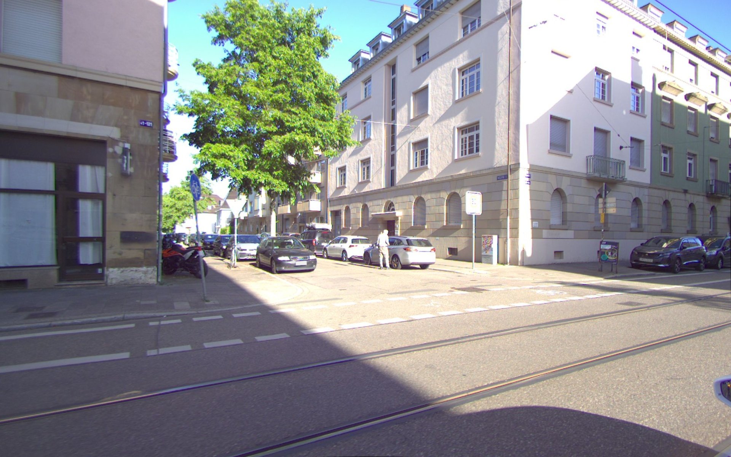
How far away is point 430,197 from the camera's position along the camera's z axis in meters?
23.3

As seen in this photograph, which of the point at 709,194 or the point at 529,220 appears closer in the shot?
the point at 529,220

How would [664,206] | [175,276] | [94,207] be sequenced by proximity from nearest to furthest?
[94,207] → [175,276] → [664,206]

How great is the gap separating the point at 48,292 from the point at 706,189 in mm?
38484

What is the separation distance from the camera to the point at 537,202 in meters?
18.6

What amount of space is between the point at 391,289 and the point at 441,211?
523 inches

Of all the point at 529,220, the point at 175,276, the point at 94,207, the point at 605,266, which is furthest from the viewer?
the point at 529,220

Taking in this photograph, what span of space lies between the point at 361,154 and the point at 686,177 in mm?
24155

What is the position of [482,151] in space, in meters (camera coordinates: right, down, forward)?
(6.01, -4.01, 19.63)

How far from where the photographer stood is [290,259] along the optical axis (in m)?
14.4

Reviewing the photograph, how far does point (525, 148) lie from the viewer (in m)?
18.1

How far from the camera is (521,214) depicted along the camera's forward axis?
17.9 m

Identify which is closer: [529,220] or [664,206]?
[529,220]

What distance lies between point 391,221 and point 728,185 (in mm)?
28649

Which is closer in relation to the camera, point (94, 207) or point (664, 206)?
point (94, 207)

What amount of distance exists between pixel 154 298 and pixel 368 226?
22314 mm

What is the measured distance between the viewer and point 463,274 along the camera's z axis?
13.7 meters

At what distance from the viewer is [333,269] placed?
48.9 ft

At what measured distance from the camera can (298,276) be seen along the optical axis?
1290 centimetres

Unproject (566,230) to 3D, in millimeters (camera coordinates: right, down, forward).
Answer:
(10441, -7, 19781)

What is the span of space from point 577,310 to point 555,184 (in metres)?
14.1

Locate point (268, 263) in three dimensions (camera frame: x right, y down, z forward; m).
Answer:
(-4.08, 1.26, 15.29)

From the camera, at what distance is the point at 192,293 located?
8.86m
